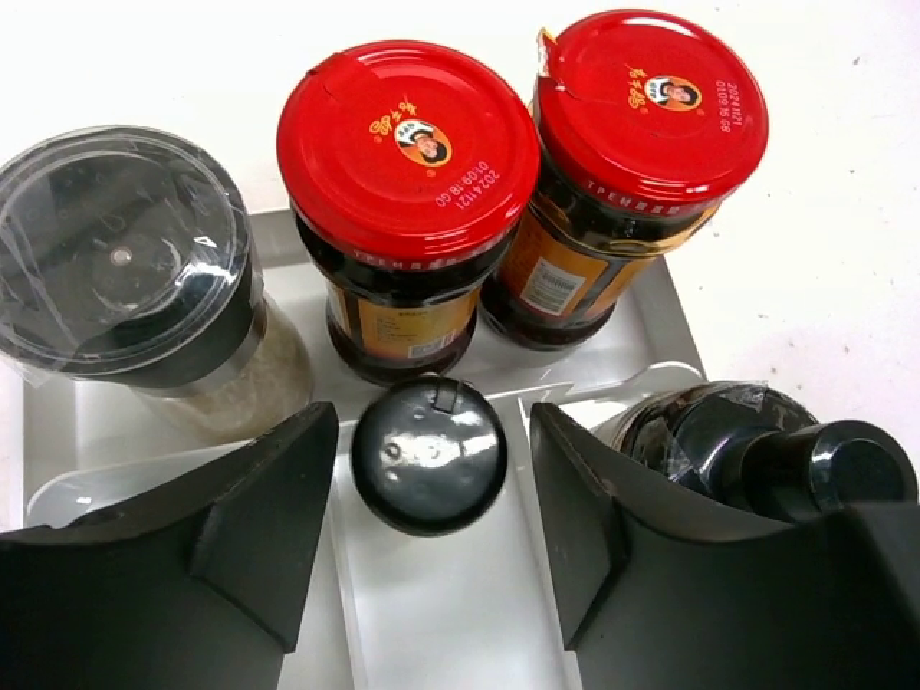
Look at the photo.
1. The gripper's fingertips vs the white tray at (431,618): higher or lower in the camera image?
Higher.
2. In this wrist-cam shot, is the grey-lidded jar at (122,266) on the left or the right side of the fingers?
Left.
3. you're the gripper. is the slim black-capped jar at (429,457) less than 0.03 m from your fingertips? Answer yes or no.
Yes.
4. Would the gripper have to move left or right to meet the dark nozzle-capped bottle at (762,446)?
Right.
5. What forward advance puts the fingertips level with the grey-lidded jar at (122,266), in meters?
0.011 m.
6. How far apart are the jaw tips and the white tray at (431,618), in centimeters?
11.9 cm.
